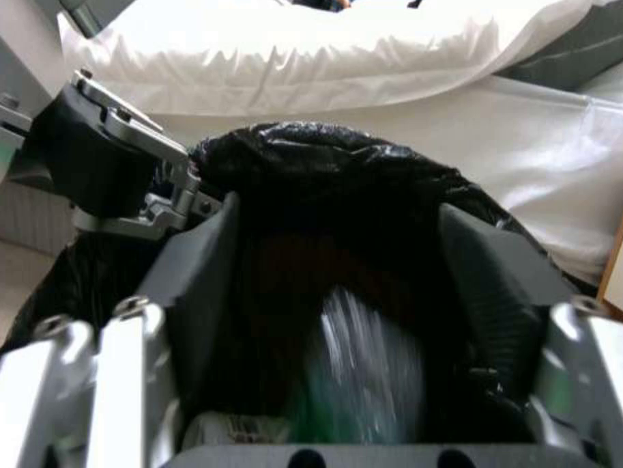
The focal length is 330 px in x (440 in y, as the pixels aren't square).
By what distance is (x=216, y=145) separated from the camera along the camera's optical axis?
0.647 ft

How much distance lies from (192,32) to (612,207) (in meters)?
0.752

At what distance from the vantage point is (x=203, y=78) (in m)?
0.577

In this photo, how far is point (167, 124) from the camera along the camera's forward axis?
0.630 m

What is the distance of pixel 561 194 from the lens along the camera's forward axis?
542mm

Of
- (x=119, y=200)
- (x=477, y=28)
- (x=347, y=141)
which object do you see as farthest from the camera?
(x=477, y=28)

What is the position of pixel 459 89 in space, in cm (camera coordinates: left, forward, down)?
(-25.0, 54.6, -18.2)

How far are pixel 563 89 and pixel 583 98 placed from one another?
0.295ft

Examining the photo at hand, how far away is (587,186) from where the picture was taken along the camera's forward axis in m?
0.533

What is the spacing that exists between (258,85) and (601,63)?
651 millimetres

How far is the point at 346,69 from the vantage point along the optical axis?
1.770 ft

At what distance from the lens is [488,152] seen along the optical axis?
22.10 inches

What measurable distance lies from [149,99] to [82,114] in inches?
21.44

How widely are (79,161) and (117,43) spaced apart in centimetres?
59.7

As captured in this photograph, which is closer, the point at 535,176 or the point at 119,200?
the point at 119,200

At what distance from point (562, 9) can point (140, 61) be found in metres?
0.729

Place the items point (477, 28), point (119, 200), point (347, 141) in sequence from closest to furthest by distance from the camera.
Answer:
point (119, 200) < point (347, 141) < point (477, 28)

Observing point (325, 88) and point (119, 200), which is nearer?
point (119, 200)

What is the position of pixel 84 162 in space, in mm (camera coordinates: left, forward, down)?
(89, 131, -21)

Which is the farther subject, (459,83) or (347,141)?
(459,83)

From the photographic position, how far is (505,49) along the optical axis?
1.711 ft

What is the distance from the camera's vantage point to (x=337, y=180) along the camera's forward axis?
0.201 metres

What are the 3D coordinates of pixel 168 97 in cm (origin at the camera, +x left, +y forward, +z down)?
(26.0, 60.4, -18.7)
